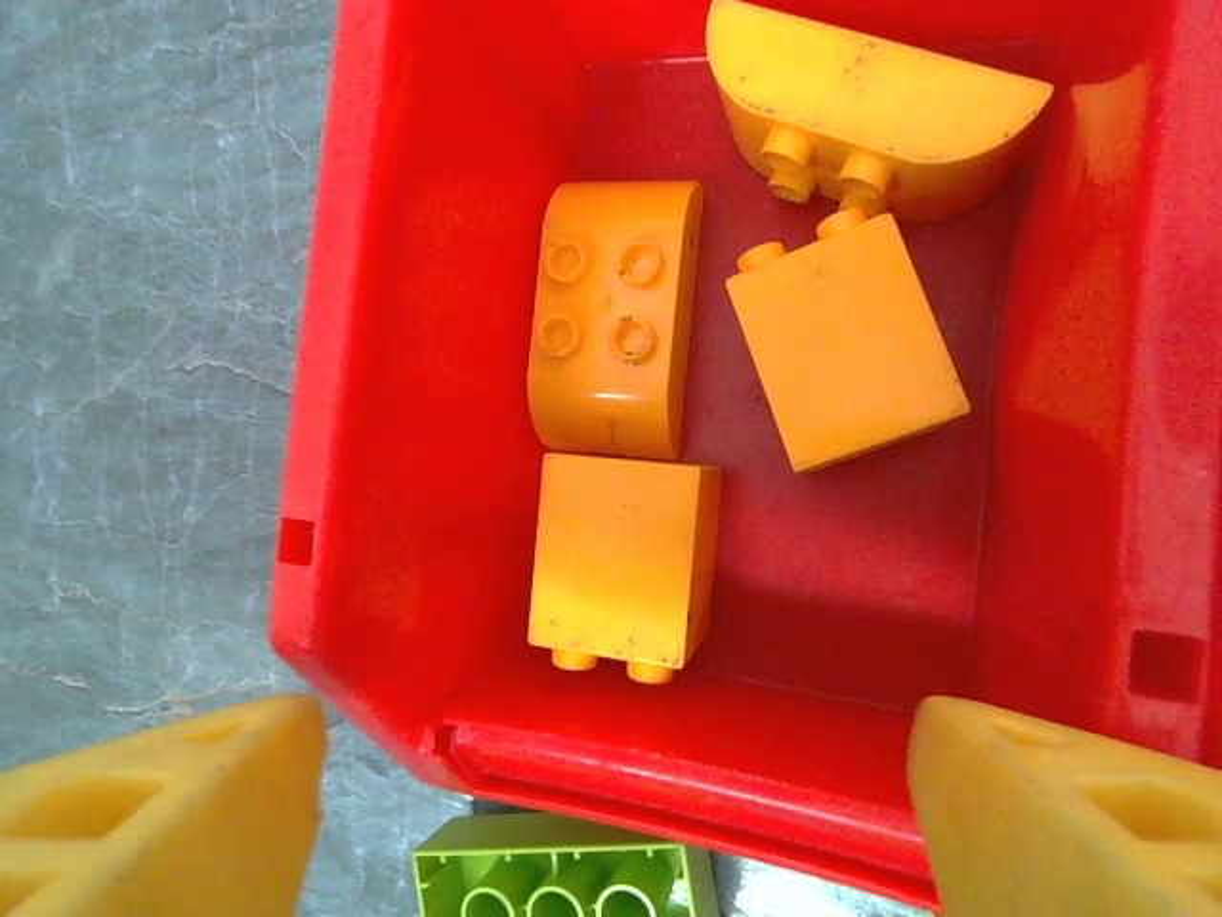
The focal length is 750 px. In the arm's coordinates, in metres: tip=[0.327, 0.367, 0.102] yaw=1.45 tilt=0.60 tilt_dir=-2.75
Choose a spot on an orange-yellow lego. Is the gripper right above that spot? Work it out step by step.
Orange-yellow lego: pixel (625, 545)
Where the gripper would land: (721, 640)
Offset right in the image ≈ -0.015 m
Offset up in the image ≈ 0.020 m
Image right, in the arm's axes = (cos(yaw), sin(yaw)) = (cos(1.45), sin(1.45)) = (0.121, 0.993)
Image up, in the arm's axes = (-sin(yaw), cos(yaw)) = (-0.993, 0.121)
Move = offset right × image right + offset up × image up = -0.015 × (0.121, 0.993) + 0.020 × (-0.993, 0.121) = (-0.022, -0.012) m
New position = tip + move = (0.327, 0.367) + (-0.022, -0.012) = (0.305, 0.355) m
Distance to move = √((-0.022)² + (-0.012)²) = 0.025 m
Lined up (within 0.02 m)? 0.025 ≥ 0.02, so no
